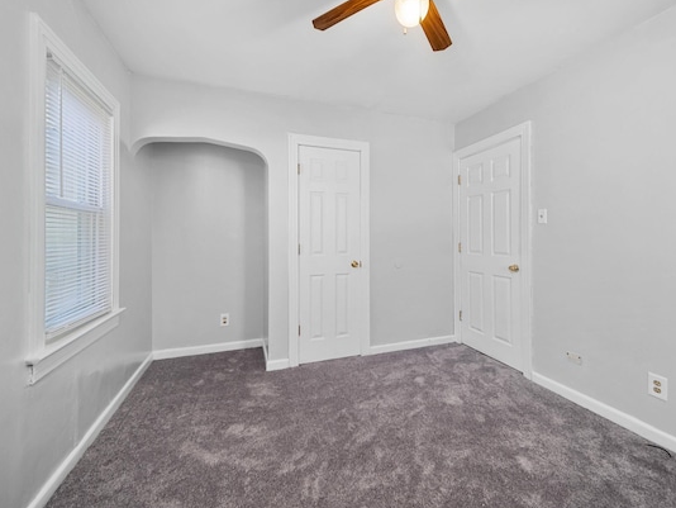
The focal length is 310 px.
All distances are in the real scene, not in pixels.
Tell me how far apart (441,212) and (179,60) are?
2674 millimetres

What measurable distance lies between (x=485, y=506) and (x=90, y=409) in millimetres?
2149

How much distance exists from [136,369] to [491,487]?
8.79 ft

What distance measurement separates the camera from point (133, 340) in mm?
2665

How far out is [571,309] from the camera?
7.18 ft

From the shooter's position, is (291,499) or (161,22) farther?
(161,22)

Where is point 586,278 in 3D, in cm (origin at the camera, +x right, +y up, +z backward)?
(175, -16, -208)

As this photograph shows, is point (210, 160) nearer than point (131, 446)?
No

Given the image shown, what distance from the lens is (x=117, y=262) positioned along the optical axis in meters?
2.26

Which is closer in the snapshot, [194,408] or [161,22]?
[161,22]

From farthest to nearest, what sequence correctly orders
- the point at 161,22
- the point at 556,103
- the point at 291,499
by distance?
the point at 556,103
the point at 161,22
the point at 291,499

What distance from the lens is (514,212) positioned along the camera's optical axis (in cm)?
259

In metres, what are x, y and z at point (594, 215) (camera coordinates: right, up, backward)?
(1.76, 0.27, -2.00)

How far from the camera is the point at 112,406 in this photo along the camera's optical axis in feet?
7.29

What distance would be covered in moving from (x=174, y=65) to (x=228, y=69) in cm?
39

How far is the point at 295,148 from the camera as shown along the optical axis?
2825 millimetres

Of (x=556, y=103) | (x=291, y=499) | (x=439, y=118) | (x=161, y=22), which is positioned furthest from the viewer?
(x=439, y=118)

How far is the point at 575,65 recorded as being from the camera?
2.04 metres

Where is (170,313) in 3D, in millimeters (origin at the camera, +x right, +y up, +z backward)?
(-1647, -572, -3255)

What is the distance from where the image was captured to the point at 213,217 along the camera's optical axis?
3323 mm

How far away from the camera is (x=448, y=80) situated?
2403mm

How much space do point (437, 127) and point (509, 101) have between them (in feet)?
2.58

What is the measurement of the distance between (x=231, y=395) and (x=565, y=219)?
9.24 feet
